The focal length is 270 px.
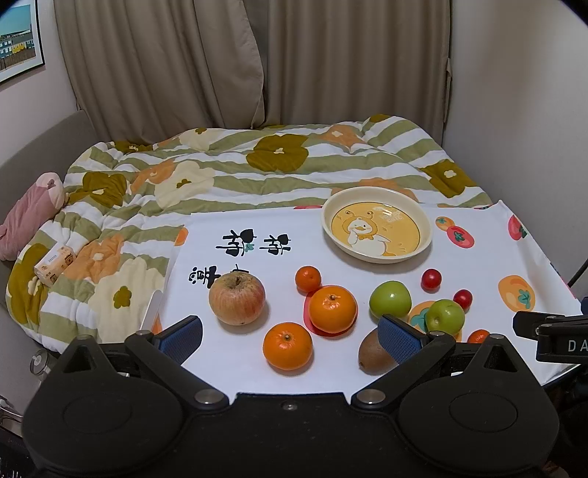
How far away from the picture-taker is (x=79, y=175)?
939 millimetres

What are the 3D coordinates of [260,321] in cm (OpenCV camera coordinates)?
(-3.9, 8.9, 35.7)

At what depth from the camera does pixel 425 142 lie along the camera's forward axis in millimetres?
1010

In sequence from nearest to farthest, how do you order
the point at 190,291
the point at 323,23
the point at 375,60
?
1. the point at 190,291
2. the point at 323,23
3. the point at 375,60

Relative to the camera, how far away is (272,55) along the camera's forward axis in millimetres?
1037

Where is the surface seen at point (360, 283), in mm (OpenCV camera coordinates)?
(103, 41, 392)

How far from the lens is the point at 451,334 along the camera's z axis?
28.8 centimetres

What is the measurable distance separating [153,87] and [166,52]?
22.0 centimetres

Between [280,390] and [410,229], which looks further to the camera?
[410,229]

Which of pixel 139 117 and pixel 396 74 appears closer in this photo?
pixel 396 74

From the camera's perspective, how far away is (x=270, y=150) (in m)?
1.066

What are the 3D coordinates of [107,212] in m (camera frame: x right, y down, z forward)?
(-0.701, -0.163, 0.874)

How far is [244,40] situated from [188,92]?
0.420 meters

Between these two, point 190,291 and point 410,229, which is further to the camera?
point 410,229

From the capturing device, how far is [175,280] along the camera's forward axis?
41.4cm

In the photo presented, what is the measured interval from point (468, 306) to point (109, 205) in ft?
3.771

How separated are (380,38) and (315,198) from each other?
993 mm

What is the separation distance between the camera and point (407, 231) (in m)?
0.456

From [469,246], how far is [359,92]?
3.835ft

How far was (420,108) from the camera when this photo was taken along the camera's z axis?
1261mm

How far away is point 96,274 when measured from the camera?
67.7 centimetres

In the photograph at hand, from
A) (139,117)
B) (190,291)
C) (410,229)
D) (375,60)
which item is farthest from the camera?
(139,117)

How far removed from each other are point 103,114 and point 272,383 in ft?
5.624
